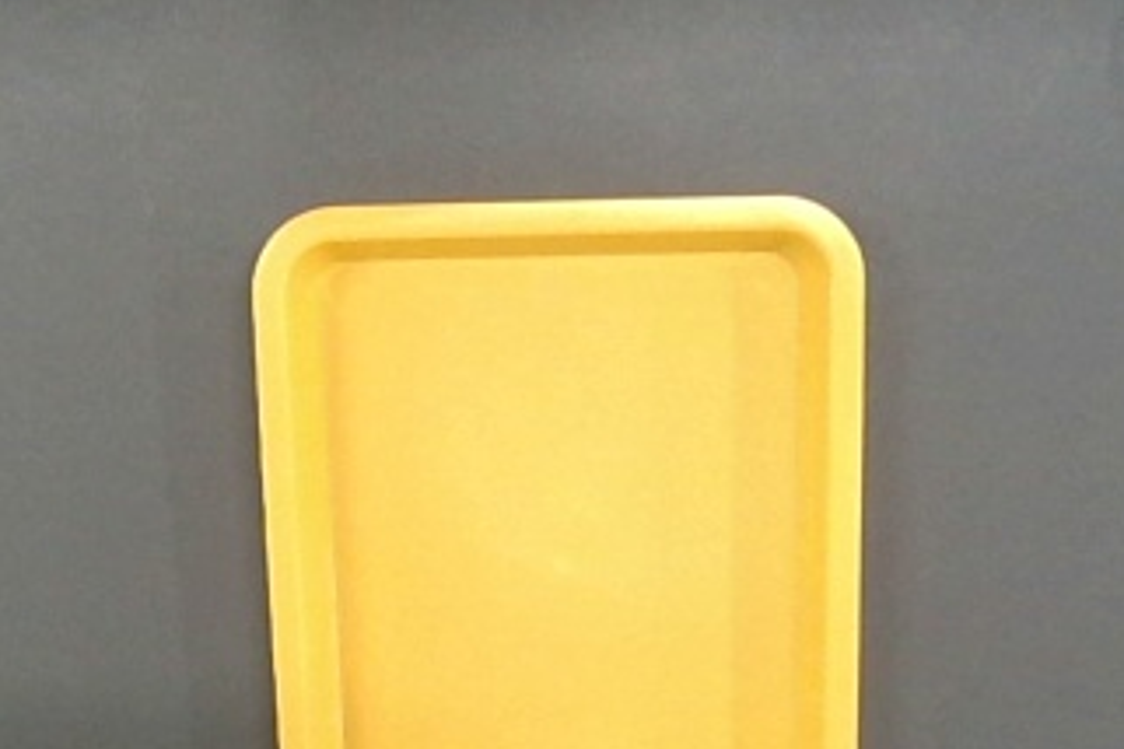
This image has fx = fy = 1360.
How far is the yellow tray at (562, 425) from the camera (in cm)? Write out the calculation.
Real size: about 26.2 cm
Edge pixels: (271, 559), (856, 559)
Apparent size = 856 - 271 = 585 px
Depth = focal length * real size / apparent size = 1360 * 26.2 / 585 = 60.9 cm
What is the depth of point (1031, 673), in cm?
63.9
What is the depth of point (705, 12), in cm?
59.2
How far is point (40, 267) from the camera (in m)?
0.620
